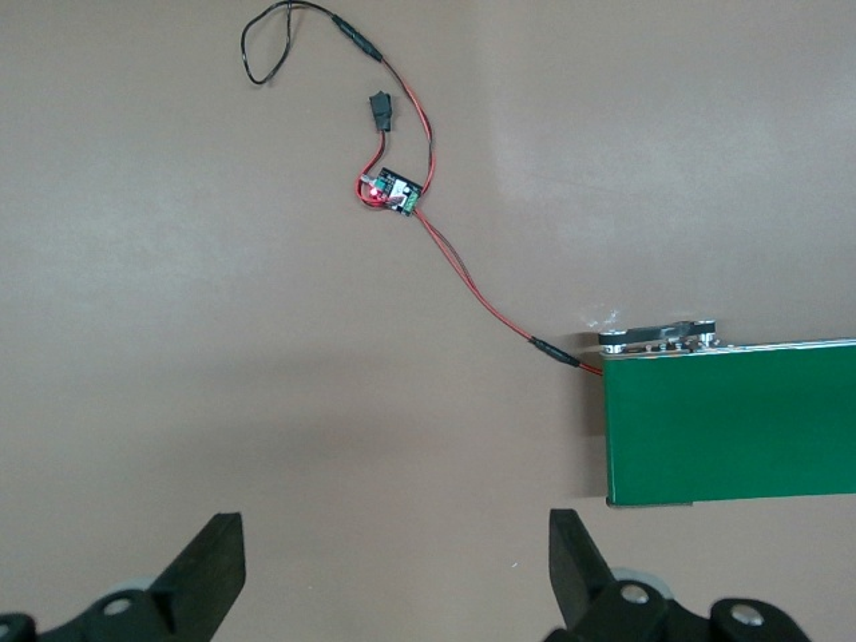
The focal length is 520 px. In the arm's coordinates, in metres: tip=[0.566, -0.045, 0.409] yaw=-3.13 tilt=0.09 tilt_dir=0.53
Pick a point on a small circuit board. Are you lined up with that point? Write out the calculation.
Small circuit board: pixel (396, 190)
Going straight down, the gripper lands at: (451, 332)
Error right in the picture ≈ -0.055 m
Error up in the picture ≈ 0.155 m
Picture right, in the arm's axes = (cos(yaw), sin(yaw)) = (cos(-3.13), sin(-3.13)) = (-1.000, -0.012)
Picture up, in the arm's axes = (-sin(yaw), cos(yaw)) = (0.012, -1.000)
Move = error right * picture right + error up * picture up = -0.055 * (-1.000, -0.012) + 0.155 * (0.012, -1.000) = (0.057, -0.154) m
New position = tip + move = (0.566, -0.045) + (0.057, -0.154) = (0.623, -0.199) m
Distance to move = sqrt(0.057^2 + (-0.154)^2) = 0.164 m
Lined up (within 0.02 m)? 0.164 >= 0.02, so no
